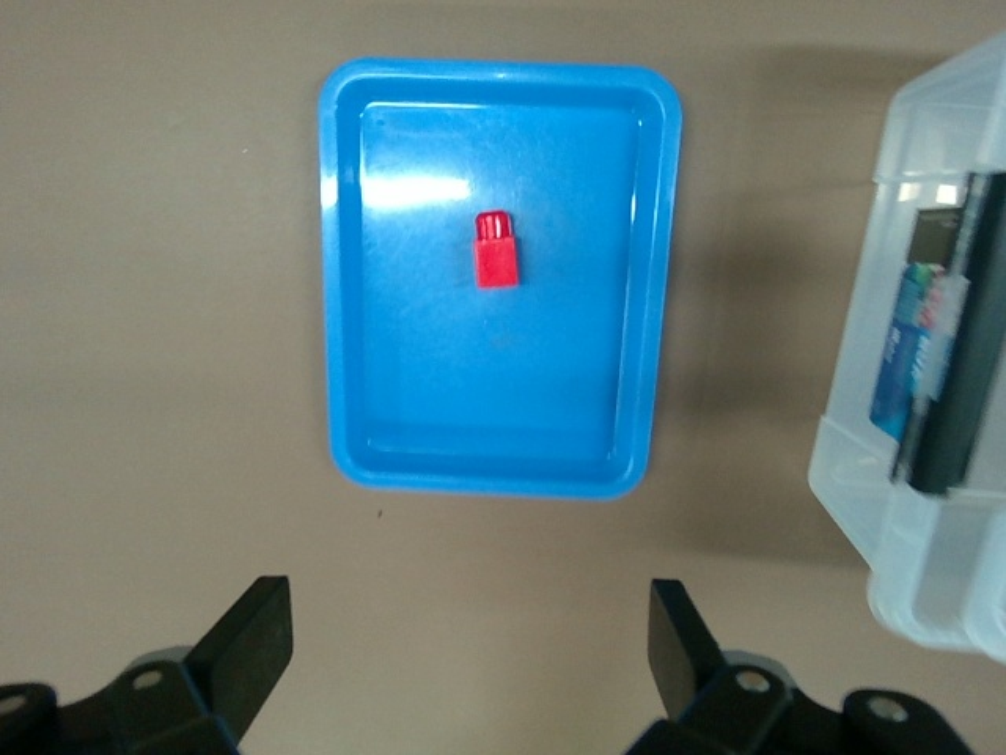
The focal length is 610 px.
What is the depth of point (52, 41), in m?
0.46
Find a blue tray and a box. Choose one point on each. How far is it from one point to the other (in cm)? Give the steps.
Blue tray: pixel (349, 315), depth ≈ 49.0 cm
Box: pixel (928, 519), depth ≈ 35.3 cm
Offset across the image ≈ 39.7 cm
Depth offset = 49.0 − 35.3 = 13.7 cm
Total distance = √(offset across the image² + depth offset²) = √(39.7² + 13.7²) = 42.0 cm
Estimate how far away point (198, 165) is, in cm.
47.9
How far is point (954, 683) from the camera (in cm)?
58.3
